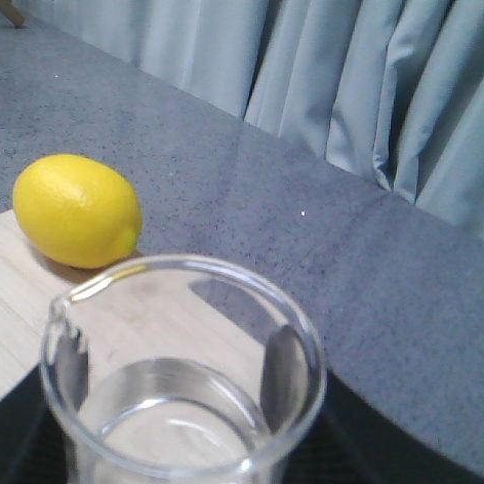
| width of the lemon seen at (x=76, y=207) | 80 mm |
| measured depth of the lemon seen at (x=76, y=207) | 281 mm |
